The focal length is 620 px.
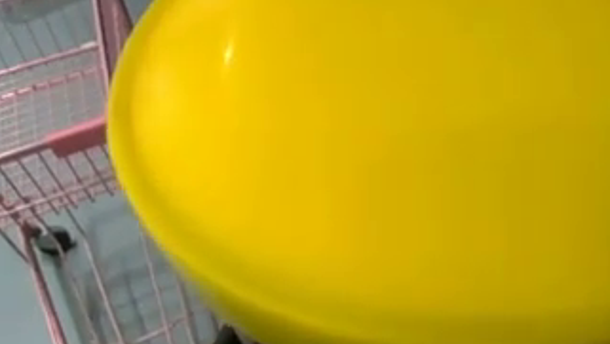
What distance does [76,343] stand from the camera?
132.7cm

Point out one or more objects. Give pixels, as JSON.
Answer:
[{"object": "pink wire cart", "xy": [21, 113]}, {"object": "broad yellow lid", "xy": [477, 133]}]

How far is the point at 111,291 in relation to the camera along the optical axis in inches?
55.16

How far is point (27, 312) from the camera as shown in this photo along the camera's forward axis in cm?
142.6

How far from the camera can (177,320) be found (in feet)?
4.28
